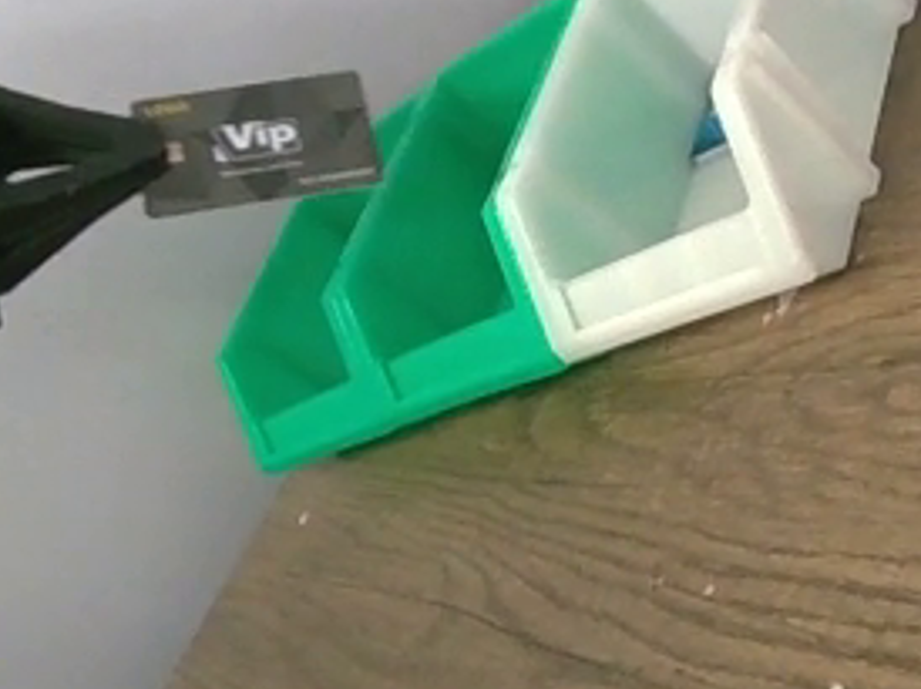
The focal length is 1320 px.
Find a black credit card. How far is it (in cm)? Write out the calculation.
Position in the image: (294, 136)
Endpoints: (169, 155), (372, 125)
Apparent size = sqrt((372 - 169)**2 + (155 - 125)**2) = 205 px
Real size ~ 7.4 cm
Depth = focal length * real size / apparent size = 1320 * 7.4 / 205 = 47.6 cm
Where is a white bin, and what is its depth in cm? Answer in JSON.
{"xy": [757, 1], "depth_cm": 43.0}
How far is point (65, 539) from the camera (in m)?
0.73
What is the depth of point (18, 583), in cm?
71.7
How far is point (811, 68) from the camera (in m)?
0.45
